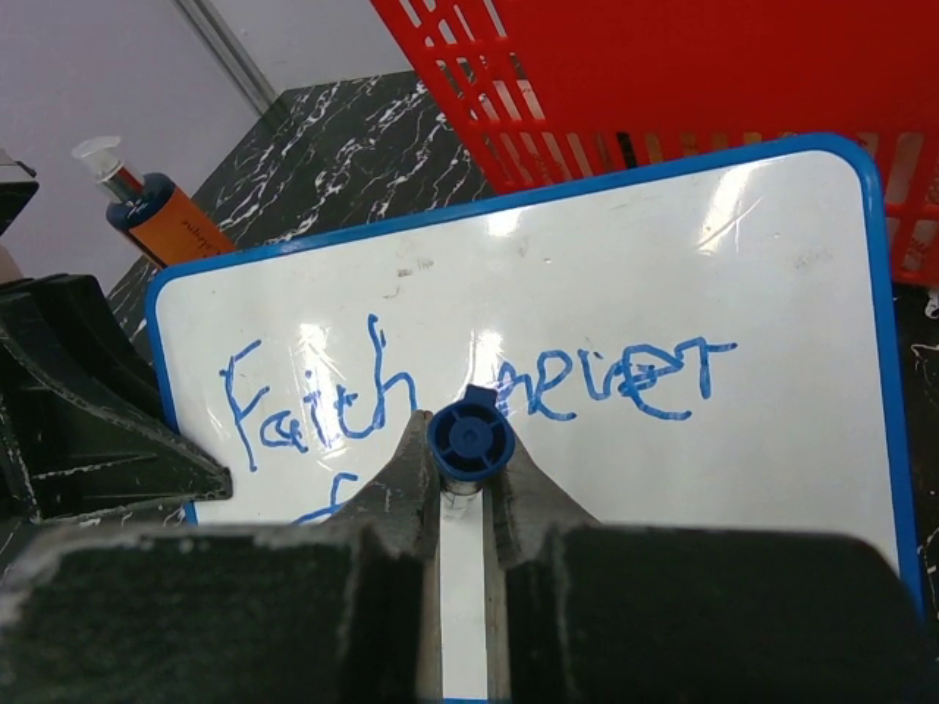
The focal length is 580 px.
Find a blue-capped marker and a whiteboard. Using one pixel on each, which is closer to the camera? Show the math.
Blue-capped marker: pixel (471, 436), depth ≈ 9.9 cm
Whiteboard: pixel (677, 323), depth ≈ 20.6 cm
Depths: 9.9 < 20.6
Closer: blue-capped marker
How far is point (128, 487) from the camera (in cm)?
26.2
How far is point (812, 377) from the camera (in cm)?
19.5
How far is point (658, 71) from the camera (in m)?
0.251
